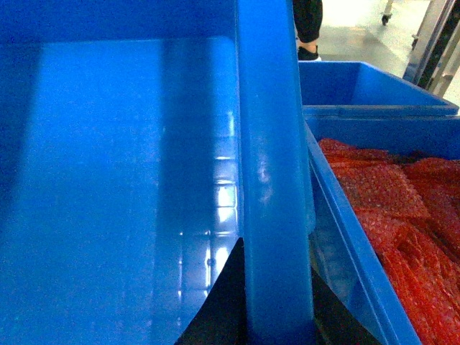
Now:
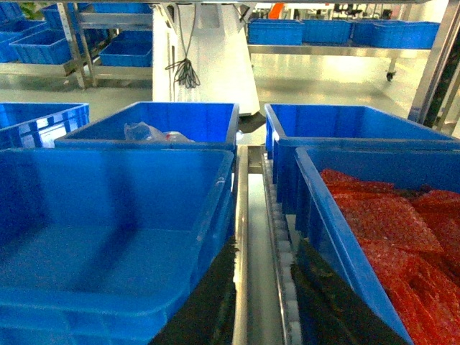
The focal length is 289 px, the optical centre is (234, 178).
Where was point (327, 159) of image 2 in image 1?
[325, 128]
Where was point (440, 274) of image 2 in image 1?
[426, 239]
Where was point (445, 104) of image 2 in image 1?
[442, 62]
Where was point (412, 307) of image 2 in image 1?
[401, 271]
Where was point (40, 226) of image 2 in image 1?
hidden
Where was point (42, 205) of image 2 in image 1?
hidden
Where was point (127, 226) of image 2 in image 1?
hidden
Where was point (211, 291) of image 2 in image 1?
on the gripper
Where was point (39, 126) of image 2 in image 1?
hidden
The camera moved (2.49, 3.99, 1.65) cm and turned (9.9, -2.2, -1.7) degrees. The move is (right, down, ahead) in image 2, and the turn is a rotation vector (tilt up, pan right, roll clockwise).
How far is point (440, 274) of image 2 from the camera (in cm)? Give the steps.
In image 1: (426, 239)
Lens distortion: small
With the camera's turn undone = (426, 239) rotated by (-9.9, 2.2, 1.7) degrees = (451, 303)
Parallax in y = 303 − 274 = 29 px
Pixels from centre = 303 − 178 = 125 px
Depth = (focal length × move down − pixels from centre × move ahead) / parallax = (289 × 3.99 − 125 × 1.65) / 29 = (1153.11 − 206.25) / 29 = 946.86 / 29 = 32.7 cm
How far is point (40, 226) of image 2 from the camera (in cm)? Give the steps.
In image 1: hidden, so can't triangulate
Depth ≈ 57.7 cm
